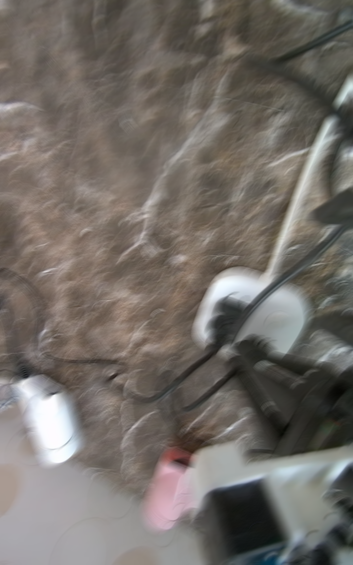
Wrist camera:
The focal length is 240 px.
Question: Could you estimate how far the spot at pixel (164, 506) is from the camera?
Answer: 40.7 centimetres.

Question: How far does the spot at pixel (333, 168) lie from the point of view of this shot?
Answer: 20.0 centimetres.

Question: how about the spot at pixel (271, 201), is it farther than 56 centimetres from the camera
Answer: No.

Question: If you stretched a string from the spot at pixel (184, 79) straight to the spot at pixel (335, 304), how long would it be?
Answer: 25.8 centimetres.

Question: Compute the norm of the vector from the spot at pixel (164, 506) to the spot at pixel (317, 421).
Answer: 38.5 centimetres.

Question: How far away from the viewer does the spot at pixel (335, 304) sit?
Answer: 24.7 centimetres.

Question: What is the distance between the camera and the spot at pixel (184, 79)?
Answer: 21.1 centimetres.

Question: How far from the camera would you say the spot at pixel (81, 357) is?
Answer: 42.3 centimetres.

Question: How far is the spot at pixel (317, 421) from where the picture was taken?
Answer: 15.4 centimetres.

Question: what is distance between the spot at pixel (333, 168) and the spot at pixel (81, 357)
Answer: 42.0 centimetres.

